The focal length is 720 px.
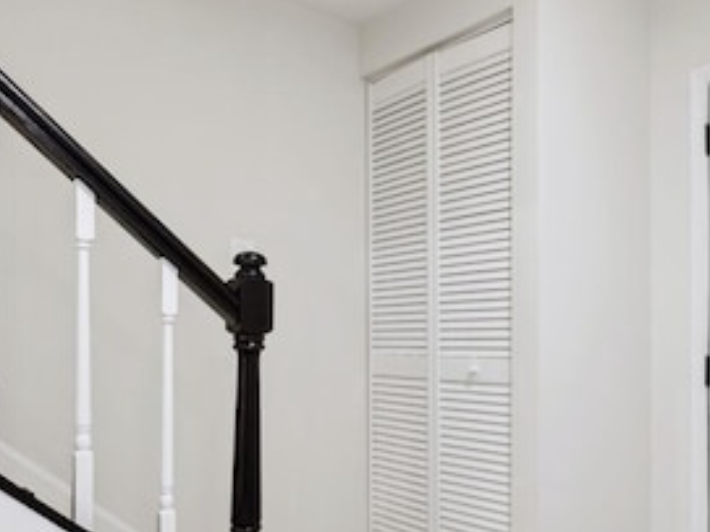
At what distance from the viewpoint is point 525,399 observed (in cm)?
226

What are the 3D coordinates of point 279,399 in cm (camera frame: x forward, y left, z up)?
(293, 27, -53)

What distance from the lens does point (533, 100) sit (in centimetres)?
232

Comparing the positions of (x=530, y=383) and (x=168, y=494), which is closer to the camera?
(x=168, y=494)

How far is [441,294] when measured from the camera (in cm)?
272

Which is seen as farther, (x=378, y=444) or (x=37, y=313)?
(x=378, y=444)

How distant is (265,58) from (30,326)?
129 centimetres

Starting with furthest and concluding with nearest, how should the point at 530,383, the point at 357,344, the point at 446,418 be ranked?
the point at 357,344 → the point at 446,418 → the point at 530,383

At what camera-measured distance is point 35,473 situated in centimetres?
250

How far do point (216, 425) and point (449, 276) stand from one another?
1.02 m

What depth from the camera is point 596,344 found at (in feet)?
7.71

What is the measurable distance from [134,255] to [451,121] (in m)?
1.19

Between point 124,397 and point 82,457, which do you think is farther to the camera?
point 124,397

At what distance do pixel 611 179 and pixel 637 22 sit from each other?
0.63 meters

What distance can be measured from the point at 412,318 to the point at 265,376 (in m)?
0.60

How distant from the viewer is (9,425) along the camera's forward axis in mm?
2506

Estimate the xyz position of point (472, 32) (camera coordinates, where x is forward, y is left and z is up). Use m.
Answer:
(2.66, -0.45, 0.83)

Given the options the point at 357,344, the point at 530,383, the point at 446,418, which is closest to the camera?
the point at 530,383

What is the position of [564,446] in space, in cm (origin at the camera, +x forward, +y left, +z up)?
(224, -69, -60)

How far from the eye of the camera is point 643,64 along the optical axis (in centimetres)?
259

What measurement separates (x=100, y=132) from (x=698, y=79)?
2.04 metres

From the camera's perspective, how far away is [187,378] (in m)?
2.79

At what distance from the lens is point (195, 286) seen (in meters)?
1.74
